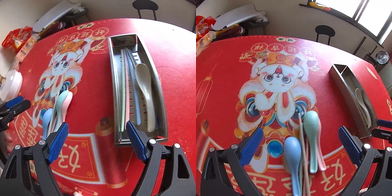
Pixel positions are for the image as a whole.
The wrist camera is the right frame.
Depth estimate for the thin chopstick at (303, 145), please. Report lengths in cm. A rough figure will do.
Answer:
Somewhere near 18 centimeters.
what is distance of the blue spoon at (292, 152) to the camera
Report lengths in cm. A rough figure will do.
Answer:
About 17 centimeters from the camera.
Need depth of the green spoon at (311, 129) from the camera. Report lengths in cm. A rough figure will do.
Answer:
I'd estimate 19 centimeters.
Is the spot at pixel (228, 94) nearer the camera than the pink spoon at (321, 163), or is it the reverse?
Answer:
Should be the pink spoon at (321, 163).
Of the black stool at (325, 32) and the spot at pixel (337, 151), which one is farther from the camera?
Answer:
Probably the black stool at (325, 32).
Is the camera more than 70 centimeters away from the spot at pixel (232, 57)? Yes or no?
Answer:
no
